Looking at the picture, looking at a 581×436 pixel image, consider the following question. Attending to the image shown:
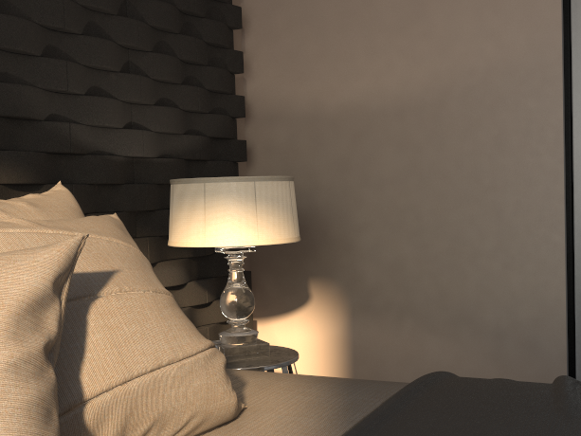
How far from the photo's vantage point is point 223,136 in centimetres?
363

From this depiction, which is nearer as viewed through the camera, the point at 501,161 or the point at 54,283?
the point at 54,283

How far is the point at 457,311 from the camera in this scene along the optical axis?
358cm

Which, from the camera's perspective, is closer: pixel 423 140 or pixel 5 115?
pixel 5 115

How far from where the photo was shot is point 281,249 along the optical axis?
3.95 m

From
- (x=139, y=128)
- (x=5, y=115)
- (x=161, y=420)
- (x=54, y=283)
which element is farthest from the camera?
(x=139, y=128)

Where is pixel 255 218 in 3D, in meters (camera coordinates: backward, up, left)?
(-2.74, 0.00, 0.11)

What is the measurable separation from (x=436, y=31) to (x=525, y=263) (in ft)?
3.47

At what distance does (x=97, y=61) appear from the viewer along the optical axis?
2.88 meters

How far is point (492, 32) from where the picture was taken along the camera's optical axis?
347 centimetres

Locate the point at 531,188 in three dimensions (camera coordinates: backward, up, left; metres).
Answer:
(-3.42, 0.12, -1.00)

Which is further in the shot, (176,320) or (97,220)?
(97,220)

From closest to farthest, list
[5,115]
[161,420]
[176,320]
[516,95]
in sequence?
[161,420], [176,320], [5,115], [516,95]

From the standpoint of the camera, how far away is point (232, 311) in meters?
2.90

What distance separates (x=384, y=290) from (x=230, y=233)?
1211mm

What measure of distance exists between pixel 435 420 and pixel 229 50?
8.54 ft

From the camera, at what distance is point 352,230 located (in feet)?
12.4

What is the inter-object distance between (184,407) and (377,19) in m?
2.66

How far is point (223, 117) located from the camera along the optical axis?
3635mm

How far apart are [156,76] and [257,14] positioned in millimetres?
920

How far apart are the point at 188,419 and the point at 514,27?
257 centimetres

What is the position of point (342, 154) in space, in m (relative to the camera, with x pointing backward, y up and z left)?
(-3.79, 0.29, -0.24)

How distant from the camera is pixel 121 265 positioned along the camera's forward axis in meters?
1.45
